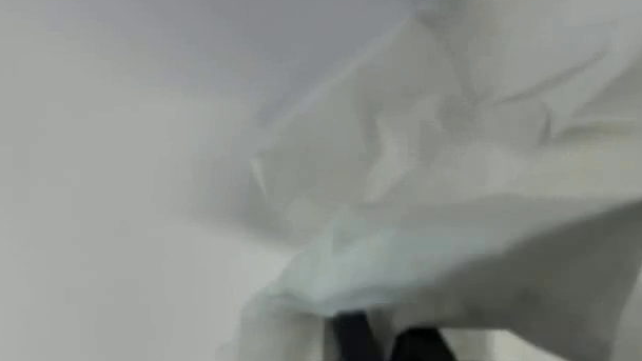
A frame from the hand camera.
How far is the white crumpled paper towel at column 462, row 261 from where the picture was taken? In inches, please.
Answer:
Maybe 5.7 in.
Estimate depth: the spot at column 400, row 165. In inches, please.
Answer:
The camera is 7.5 in from the spot at column 400, row 165.
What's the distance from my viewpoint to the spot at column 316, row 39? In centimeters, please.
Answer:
Depth: 20.3 cm.
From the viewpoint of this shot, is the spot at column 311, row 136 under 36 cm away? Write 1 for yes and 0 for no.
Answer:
1
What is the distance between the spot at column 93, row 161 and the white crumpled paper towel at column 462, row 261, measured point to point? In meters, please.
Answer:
Roughly 0.118 m in a straight line.
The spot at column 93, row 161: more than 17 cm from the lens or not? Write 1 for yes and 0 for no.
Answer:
1
